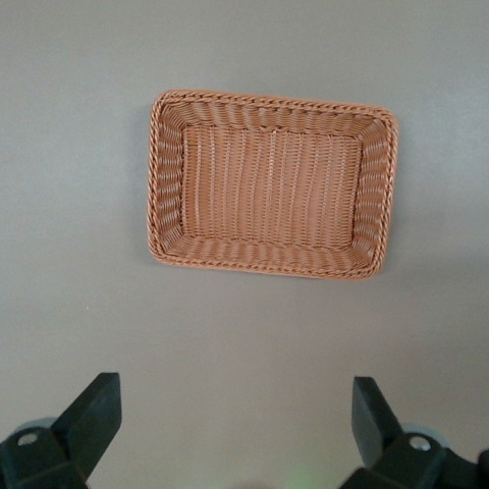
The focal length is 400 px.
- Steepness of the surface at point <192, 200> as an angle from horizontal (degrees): 0°
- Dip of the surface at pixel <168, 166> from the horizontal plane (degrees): 68°
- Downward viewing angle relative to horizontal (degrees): 81°
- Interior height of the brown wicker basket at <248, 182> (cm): 7cm
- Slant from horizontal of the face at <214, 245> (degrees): 62°
